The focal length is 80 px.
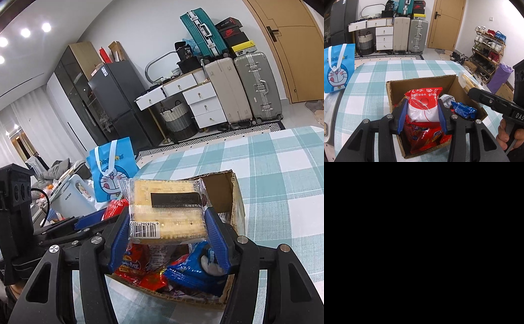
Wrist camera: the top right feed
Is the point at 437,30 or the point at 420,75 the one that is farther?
the point at 437,30

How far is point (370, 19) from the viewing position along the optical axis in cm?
104.2

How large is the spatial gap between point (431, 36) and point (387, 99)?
7.833 ft

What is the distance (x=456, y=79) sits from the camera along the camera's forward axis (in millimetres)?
276

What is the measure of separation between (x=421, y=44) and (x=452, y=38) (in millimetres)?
1437

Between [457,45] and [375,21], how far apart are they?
2640 mm

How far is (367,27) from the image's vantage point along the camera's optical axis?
109.4 cm

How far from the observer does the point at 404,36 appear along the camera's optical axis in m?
1.475

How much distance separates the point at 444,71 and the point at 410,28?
1.356m

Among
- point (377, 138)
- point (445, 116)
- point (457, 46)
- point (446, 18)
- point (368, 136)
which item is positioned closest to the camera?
point (368, 136)

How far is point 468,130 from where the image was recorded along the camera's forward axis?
63 mm

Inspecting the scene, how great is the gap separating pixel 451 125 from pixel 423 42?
1.789 m

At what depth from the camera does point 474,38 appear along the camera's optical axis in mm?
1858

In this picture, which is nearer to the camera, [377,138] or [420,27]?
[377,138]

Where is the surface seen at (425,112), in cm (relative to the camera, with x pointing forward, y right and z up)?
(10.5, 0.3, -4.3)

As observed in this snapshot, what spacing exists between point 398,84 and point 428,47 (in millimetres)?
2432

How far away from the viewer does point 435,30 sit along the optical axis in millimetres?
2111

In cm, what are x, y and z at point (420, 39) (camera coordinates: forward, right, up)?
(156.0, -7.7, 86.0)

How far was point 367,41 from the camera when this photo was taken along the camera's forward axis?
4.312 ft

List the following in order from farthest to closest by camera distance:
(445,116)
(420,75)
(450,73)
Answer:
(450,73) → (420,75) → (445,116)

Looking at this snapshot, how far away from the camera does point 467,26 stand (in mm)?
2003

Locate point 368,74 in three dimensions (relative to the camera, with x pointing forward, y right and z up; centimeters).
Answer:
(37.5, -30.0, 3.3)

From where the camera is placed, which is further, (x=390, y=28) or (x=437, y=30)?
(x=437, y=30)
